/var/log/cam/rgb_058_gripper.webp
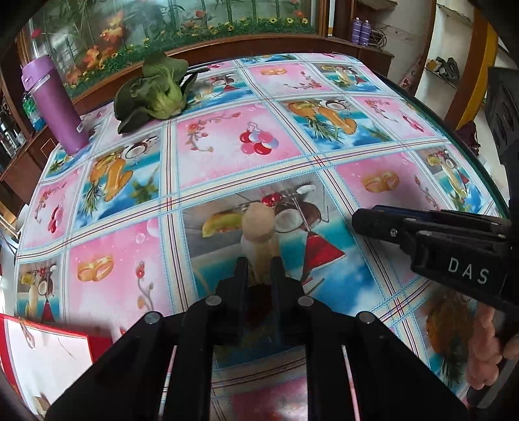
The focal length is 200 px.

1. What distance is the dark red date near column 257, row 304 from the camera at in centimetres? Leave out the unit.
11.9
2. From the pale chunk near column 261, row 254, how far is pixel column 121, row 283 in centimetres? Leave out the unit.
11.5
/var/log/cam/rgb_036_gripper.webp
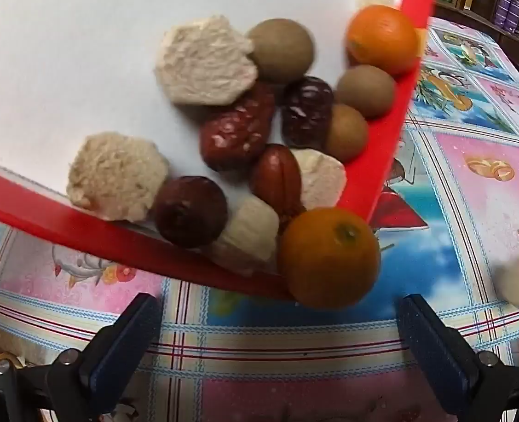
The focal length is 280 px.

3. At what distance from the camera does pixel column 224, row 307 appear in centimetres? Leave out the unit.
11.1
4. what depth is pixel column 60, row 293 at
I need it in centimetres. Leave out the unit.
11.5
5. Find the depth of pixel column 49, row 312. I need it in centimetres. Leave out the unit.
10.8
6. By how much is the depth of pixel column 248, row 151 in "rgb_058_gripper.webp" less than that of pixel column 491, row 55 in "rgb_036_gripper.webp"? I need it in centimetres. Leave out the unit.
10.7
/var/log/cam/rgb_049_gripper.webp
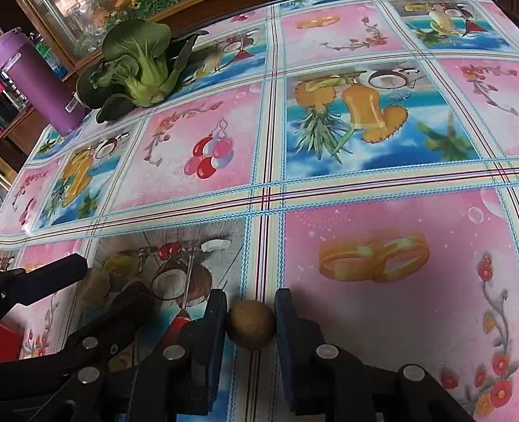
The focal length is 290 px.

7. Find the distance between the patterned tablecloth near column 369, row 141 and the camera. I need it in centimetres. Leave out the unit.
16.3
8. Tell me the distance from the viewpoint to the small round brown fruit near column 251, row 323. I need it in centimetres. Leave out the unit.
10.6
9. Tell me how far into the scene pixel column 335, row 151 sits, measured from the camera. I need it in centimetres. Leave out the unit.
16.7
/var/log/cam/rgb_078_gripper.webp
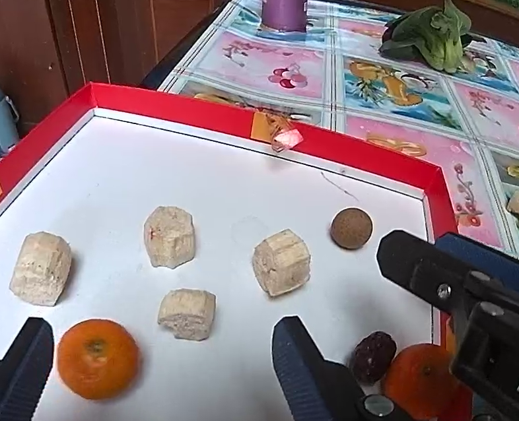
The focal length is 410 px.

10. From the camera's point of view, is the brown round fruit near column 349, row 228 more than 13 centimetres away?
yes
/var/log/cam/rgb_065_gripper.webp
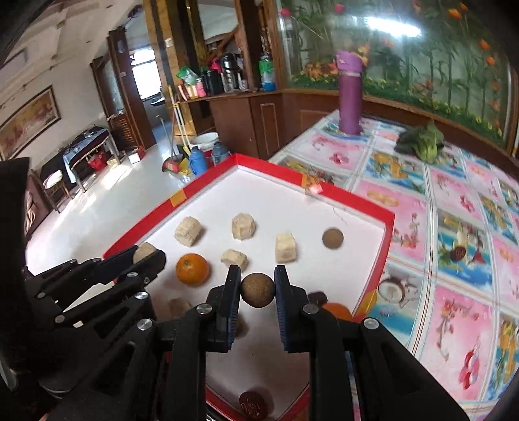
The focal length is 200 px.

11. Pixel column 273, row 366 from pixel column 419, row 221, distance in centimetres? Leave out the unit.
25.9
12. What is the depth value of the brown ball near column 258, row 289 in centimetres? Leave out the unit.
10.7
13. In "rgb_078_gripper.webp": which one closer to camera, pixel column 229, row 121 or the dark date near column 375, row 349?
dark date near column 375, row 349
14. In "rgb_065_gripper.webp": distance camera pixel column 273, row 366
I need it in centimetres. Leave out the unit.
12.7
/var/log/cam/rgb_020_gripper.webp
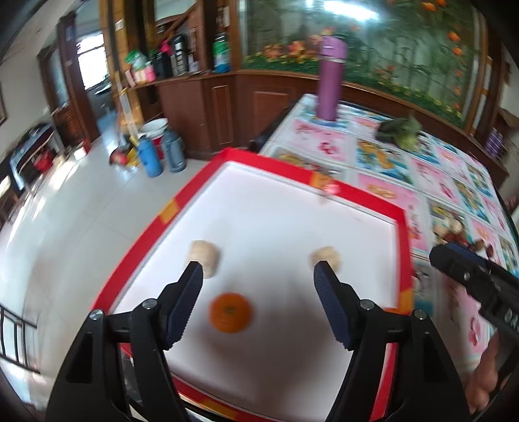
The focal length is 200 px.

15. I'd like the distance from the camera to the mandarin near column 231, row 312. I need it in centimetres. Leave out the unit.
12.8
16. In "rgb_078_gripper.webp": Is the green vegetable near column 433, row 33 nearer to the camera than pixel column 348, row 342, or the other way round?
pixel column 348, row 342
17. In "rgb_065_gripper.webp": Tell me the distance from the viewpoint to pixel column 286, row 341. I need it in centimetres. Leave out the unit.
6.6
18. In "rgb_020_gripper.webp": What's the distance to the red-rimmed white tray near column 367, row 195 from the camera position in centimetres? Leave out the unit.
22.2
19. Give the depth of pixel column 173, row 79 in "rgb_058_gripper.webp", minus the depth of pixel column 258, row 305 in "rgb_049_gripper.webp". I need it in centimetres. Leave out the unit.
10.1
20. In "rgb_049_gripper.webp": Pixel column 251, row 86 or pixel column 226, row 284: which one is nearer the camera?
pixel column 226, row 284
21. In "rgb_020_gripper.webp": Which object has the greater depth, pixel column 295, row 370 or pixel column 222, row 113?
pixel column 222, row 113
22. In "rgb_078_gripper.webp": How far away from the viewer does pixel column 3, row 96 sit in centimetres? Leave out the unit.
124.4
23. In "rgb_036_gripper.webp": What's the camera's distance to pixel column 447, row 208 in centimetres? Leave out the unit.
13.4
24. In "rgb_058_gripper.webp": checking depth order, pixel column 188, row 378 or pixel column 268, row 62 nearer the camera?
pixel column 188, row 378
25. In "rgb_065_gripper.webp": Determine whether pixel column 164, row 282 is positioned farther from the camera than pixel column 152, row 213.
no
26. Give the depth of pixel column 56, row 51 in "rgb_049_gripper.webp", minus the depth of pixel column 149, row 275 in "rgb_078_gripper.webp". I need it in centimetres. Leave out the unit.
74.3
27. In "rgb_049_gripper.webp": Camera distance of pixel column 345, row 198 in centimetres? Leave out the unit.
14.7
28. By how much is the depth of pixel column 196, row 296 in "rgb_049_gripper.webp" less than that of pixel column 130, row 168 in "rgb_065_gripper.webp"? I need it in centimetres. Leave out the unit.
231.1
